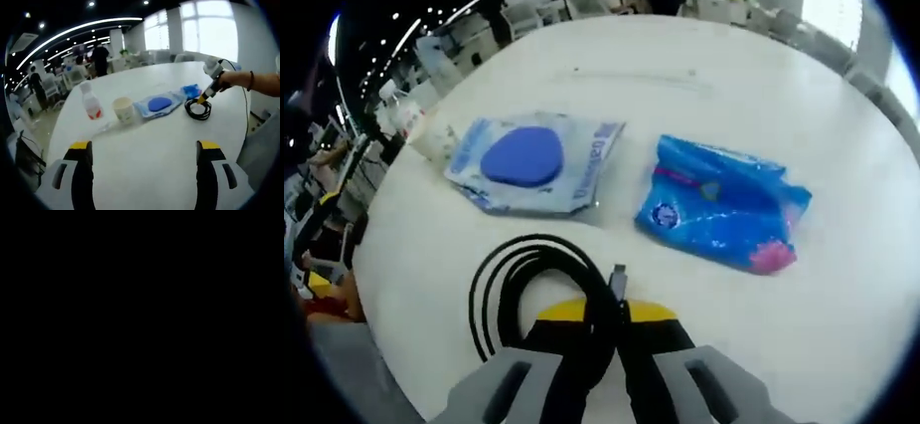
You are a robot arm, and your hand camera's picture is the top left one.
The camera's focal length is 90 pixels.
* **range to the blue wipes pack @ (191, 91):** 44.6 cm
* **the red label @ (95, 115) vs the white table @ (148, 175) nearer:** the white table
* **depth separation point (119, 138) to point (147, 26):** 302.4 cm
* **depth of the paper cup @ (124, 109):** 26.8 cm
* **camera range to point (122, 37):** 460.7 cm
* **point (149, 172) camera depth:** 17.1 cm
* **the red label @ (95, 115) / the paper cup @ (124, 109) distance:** 8.9 cm
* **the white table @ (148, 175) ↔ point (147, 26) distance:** 488.7 cm
